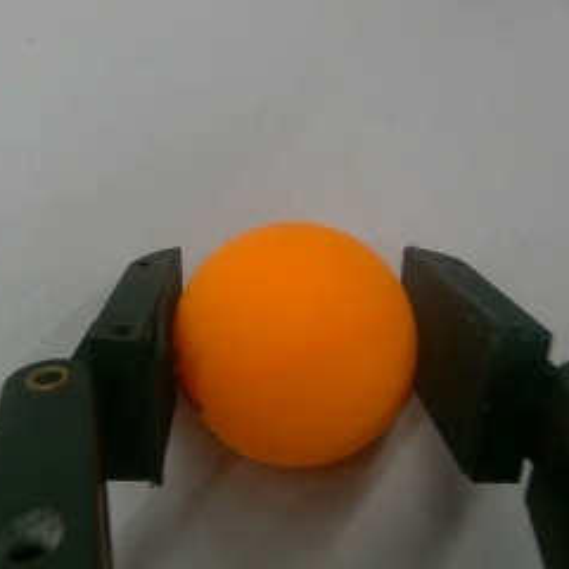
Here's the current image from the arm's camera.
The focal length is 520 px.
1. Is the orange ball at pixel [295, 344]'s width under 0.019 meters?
nope
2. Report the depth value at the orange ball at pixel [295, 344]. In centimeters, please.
Estimated at 7.6 centimeters.
